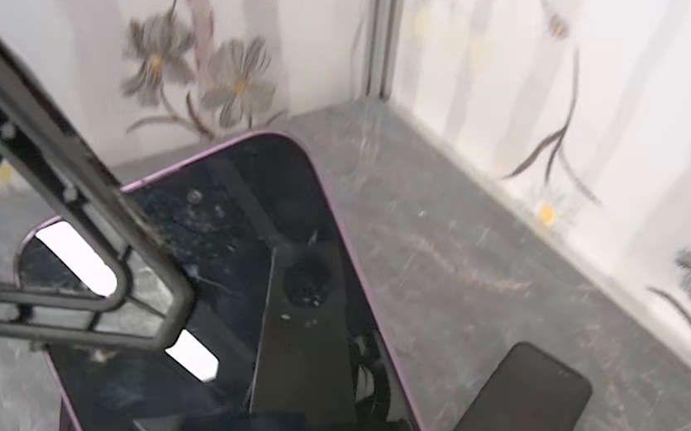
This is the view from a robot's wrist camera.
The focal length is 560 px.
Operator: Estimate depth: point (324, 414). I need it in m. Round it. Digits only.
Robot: 0.13
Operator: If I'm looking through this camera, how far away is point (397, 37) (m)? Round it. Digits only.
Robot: 0.80
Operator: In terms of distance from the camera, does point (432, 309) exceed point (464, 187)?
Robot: no
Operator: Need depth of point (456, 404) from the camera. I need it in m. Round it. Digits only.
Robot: 0.45
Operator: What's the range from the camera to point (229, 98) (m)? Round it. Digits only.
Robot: 0.74
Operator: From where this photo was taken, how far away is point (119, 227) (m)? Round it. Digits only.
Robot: 0.12
